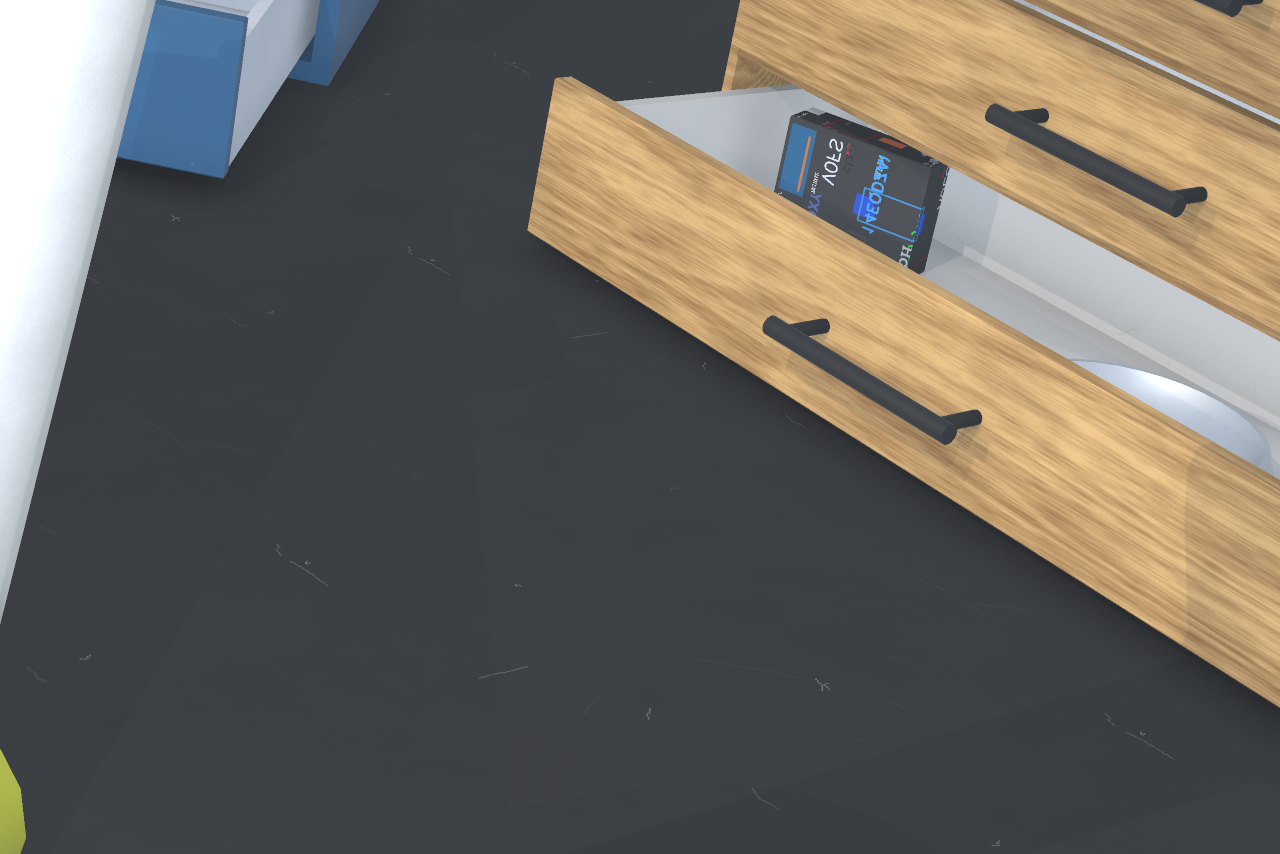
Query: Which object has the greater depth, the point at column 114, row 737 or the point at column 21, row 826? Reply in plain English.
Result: From the camera's viewpoint, the farther of the point at column 114, row 737 and the point at column 21, row 826 is the point at column 114, row 737.
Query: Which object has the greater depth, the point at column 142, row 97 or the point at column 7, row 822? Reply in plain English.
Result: From the camera's viewpoint, the farther of the point at column 142, row 97 and the point at column 7, row 822 is the point at column 142, row 97.
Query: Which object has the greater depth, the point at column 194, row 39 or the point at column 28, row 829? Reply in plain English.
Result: From the camera's viewpoint, the farther of the point at column 194, row 39 and the point at column 28, row 829 is the point at column 194, row 39.
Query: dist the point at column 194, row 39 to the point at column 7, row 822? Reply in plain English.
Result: The distance separating the point at column 194, row 39 and the point at column 7, row 822 is roughly 84.7 centimetres.
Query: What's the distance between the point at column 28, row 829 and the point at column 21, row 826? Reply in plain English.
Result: The real-world distance between the point at column 28, row 829 and the point at column 21, row 826 is approximately 23.0 centimetres.
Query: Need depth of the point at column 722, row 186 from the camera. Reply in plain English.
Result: Seen from the camera, the point at column 722, row 186 lies at a depth of 154.4 centimetres.
